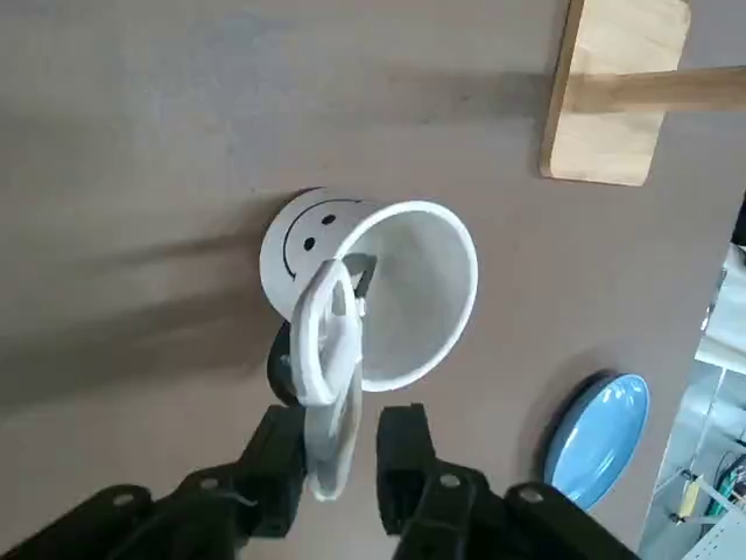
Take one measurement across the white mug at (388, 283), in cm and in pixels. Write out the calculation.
Actual span ≈ 12.1 cm
Edge pixels: (295, 198), (454, 343)
Span in the image = √((454 - 295)² + (343 - 198)²) = 215 px
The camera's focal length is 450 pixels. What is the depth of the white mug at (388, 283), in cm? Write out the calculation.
Distance from the camera = focal length · actual span / span in the image = 450 · 12.1 / 215 = 25.3 cm
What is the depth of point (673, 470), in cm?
307.2
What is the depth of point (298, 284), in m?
0.213
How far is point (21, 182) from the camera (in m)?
0.192
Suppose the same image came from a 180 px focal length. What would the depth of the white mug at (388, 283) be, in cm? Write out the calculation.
Distance from the camera = focal length · actual span / span in the image = 180 · 12.1 / 215 = 10.1 cm
